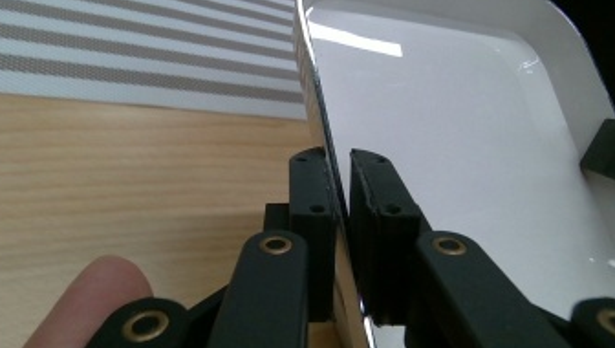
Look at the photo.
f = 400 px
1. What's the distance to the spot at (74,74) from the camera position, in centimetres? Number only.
19.1
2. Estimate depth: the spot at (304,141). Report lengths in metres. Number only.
0.240
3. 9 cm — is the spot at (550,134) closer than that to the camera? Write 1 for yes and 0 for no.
0
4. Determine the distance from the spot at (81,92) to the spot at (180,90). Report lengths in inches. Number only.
1.9
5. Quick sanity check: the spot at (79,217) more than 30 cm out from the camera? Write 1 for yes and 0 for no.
0
